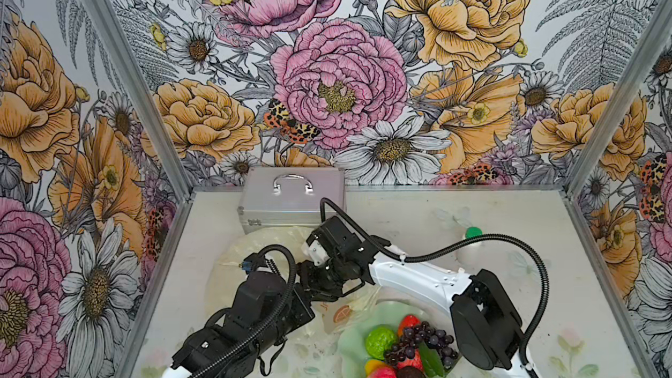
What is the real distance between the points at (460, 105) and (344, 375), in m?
0.733
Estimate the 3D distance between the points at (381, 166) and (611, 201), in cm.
64.6
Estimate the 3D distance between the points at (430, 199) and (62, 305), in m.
0.923
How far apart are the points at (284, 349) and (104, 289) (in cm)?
50.4
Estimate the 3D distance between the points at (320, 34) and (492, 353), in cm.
76.8
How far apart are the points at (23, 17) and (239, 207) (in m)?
0.514
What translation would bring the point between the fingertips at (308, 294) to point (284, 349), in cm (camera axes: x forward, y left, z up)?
-12.0, 2.3, -6.9
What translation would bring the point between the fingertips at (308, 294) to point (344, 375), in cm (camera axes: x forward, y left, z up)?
5.5, -6.6, -17.5
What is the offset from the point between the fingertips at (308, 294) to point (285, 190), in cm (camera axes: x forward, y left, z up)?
24.3, 8.9, 22.1
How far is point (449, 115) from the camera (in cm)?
110.0
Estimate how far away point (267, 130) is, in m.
1.129
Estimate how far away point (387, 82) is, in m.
1.025
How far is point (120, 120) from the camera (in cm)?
96.8
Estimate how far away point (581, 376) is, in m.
0.880
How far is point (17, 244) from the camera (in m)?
0.669
